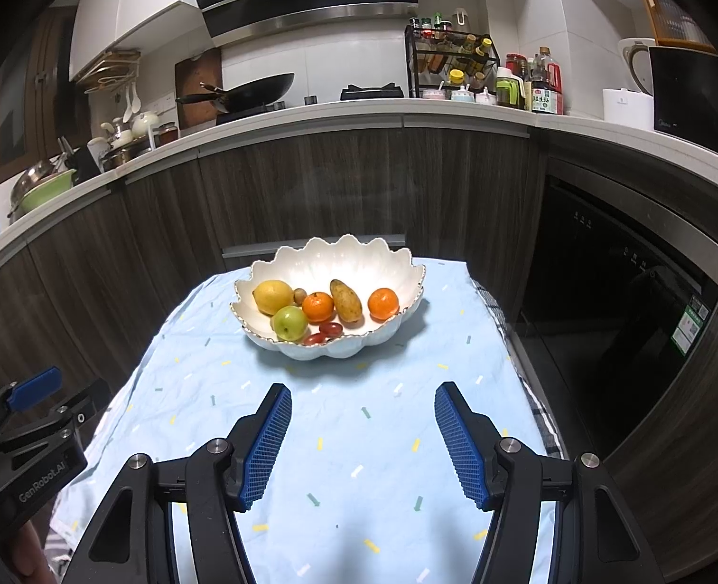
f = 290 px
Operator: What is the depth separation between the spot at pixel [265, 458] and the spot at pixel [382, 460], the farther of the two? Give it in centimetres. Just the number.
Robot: 16.3
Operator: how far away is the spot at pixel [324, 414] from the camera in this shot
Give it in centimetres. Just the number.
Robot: 29.7
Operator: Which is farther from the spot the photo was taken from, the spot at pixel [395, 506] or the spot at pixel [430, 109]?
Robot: spot at pixel [430, 109]
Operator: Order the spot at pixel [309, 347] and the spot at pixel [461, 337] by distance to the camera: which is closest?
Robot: spot at pixel [309, 347]
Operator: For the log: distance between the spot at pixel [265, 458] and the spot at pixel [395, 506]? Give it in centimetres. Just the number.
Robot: 18.9
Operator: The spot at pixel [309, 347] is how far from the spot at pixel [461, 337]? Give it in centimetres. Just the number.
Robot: 20.1
